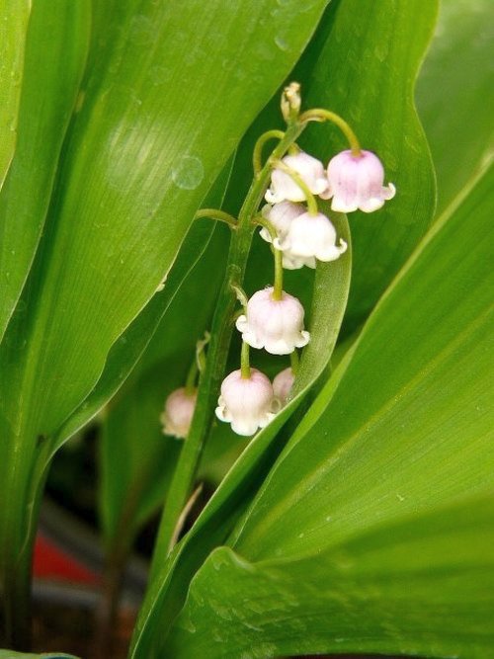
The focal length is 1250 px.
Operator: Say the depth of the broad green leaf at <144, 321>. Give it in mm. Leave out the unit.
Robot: 178
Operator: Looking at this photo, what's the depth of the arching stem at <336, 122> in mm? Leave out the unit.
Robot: 151
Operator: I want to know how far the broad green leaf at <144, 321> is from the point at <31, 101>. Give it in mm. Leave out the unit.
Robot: 35
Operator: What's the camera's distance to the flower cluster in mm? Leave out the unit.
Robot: 156
